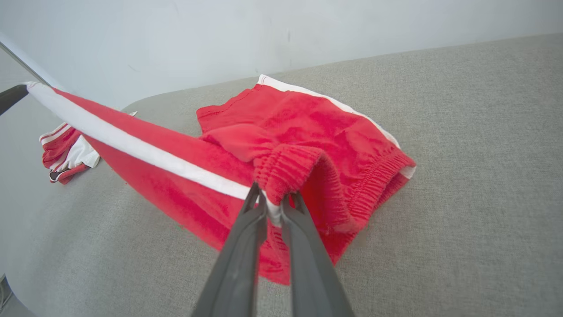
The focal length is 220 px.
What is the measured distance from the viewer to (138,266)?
231 mm

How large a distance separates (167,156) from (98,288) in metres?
0.237

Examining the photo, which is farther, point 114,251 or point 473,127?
point 114,251

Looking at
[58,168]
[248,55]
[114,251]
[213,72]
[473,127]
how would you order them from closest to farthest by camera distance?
[473,127] → [114,251] → [58,168] → [248,55] → [213,72]

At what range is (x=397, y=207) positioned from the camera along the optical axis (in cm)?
17.4

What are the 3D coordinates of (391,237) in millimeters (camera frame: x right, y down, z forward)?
(85, 61, 163)

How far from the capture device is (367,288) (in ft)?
0.497

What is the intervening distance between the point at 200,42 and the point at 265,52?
0.599 feet

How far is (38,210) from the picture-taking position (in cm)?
39.6

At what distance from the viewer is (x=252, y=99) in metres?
0.332

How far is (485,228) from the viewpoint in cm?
14.6

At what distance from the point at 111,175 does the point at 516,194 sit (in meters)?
0.494

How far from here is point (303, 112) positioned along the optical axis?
0.862 feet

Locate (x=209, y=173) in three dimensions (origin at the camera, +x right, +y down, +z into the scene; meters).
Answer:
(-0.040, 0.009, 0.122)

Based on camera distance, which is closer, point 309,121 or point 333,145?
point 333,145

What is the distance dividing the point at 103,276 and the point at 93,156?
0.794 ft

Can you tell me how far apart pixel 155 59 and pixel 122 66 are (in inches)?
6.43

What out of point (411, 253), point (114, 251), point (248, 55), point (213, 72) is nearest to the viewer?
point (411, 253)

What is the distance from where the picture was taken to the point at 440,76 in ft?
0.828

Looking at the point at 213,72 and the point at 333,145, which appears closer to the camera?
the point at 333,145

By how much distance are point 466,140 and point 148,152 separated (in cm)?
25.4

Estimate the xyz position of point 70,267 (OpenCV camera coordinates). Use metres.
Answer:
(-0.279, 0.146, 0.273)

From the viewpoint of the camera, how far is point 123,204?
0.291 metres
